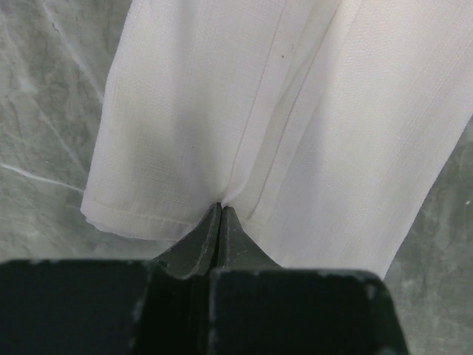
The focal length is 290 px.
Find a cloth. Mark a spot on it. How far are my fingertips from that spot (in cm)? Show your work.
Where the fingertips would meet: at (224, 213), depth ≈ 14.9 cm
Cloth: at (314, 115), depth ≈ 14.2 cm
Forward = object depth - fingertip depth = 14.2 - 14.9 = -0.7 cm
Right of the fingertips ≈ 4.5 cm
Down from the fingertips ≈ -4.9 cm
Total distance = √(forward² + right² + down²) = √((-0.7)² + 4.5² + (-4.9)²) = 6.7 cm
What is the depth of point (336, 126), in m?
0.143
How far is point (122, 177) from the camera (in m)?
0.138
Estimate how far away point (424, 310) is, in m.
0.192
